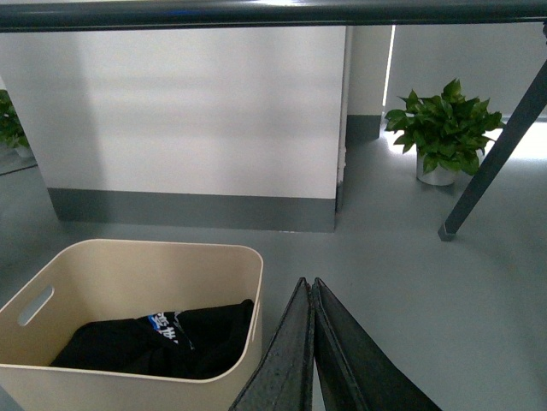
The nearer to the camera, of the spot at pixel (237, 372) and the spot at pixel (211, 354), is the spot at pixel (237, 372).
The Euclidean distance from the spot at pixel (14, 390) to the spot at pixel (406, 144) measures 1.258 meters.
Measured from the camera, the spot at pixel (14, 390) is 0.427 meters away.
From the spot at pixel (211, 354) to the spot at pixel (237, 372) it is 0.149 meters.
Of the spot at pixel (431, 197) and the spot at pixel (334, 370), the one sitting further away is the spot at pixel (431, 197).
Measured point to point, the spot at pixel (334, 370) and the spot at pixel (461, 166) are 1.269 meters apart.
